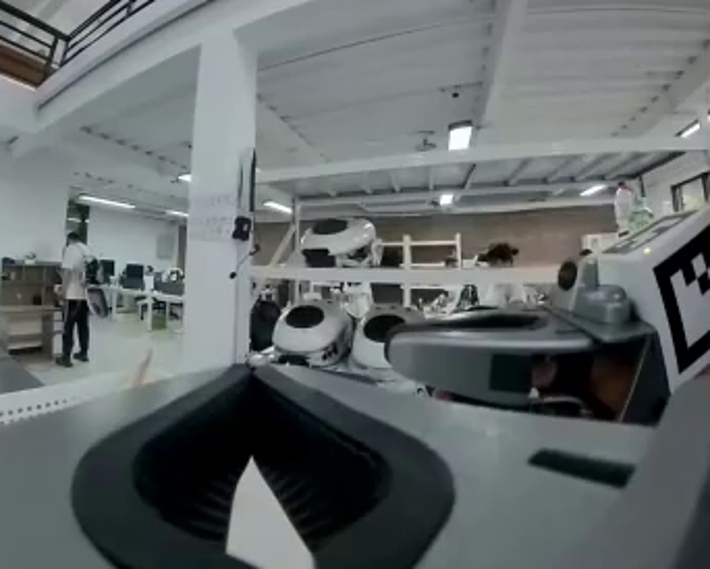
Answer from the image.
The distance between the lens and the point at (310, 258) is 4.2 ft.
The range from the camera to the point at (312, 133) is 10.6 ft.
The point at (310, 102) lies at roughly 8.4 ft from the camera.
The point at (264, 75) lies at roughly 6.6 ft from the camera.
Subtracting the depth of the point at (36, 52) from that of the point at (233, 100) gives -0.9 ft.
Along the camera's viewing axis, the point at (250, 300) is 4.4 ft out.
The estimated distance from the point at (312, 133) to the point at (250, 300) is 8.4 ft.
